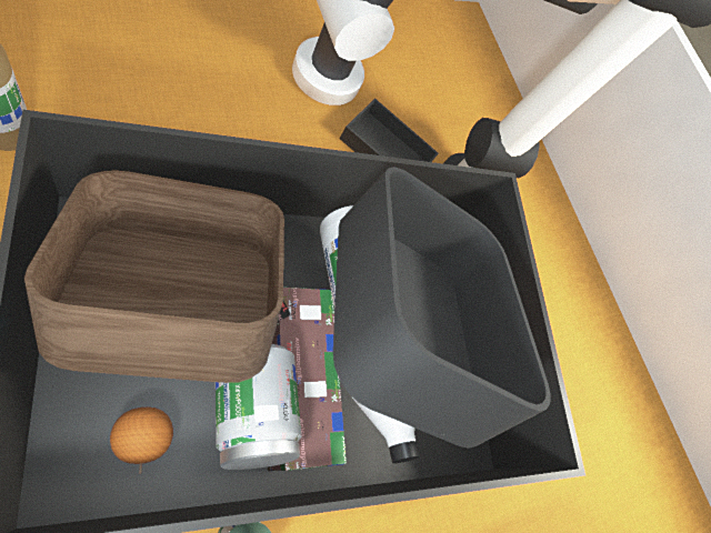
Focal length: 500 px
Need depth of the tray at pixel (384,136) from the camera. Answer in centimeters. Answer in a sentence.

It's about 87.2 centimetres away.

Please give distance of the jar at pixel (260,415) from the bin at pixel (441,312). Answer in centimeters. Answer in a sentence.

That's roughly 25.1 centimetres.

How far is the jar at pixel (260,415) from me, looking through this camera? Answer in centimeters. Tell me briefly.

About 48.6 centimetres.

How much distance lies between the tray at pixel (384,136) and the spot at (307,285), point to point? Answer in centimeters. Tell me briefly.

Approximately 32.2 centimetres.

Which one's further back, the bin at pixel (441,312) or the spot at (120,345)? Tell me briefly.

Looks like the bin at pixel (441,312).

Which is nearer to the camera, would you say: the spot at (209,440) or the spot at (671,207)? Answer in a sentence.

That's the spot at (209,440).

